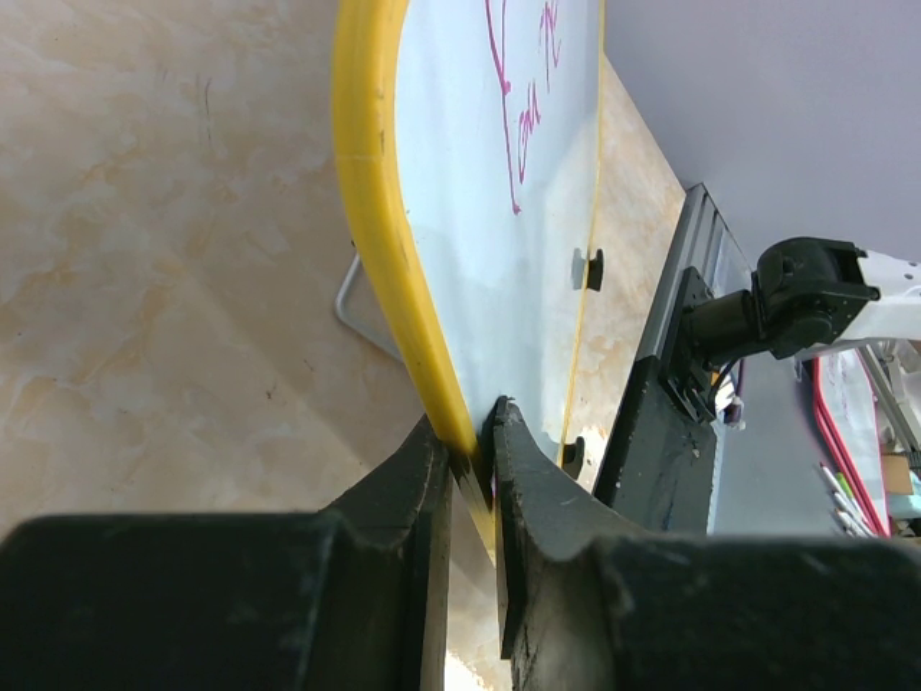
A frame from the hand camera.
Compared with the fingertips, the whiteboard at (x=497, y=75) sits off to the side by 0.5 cm to the right.
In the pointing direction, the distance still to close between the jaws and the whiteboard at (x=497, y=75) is 3.7 cm.
